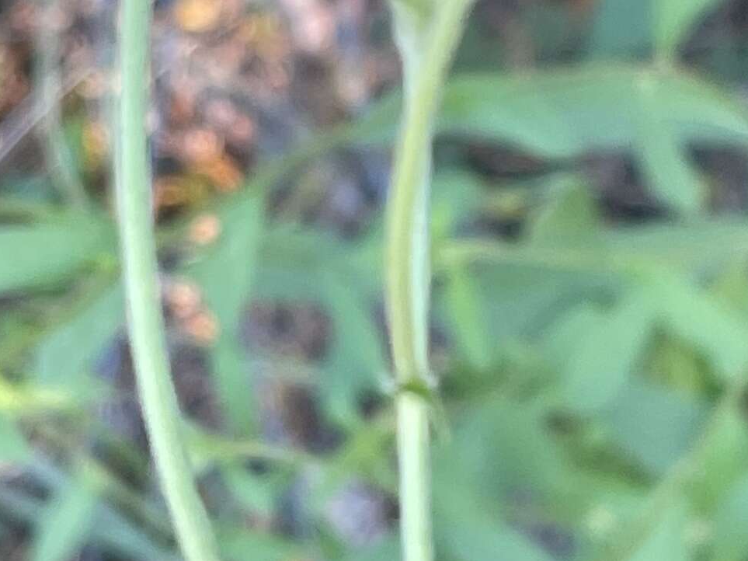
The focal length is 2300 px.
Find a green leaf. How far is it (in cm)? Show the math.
Location: (590, 108)
Edge pixels: (441, 108), (746, 111)
Apparent size = √((746 − 441)² + (111 − 108)²) = 305 px
Physical size ≈ 3.8 cm
Distance from the camera = focal length × physical size ÷ apparent size = 2300 × 3.8 ÷ 305 = 28.7 cm
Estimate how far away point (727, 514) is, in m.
0.263
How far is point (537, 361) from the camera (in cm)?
28.0
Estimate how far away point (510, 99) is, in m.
0.279
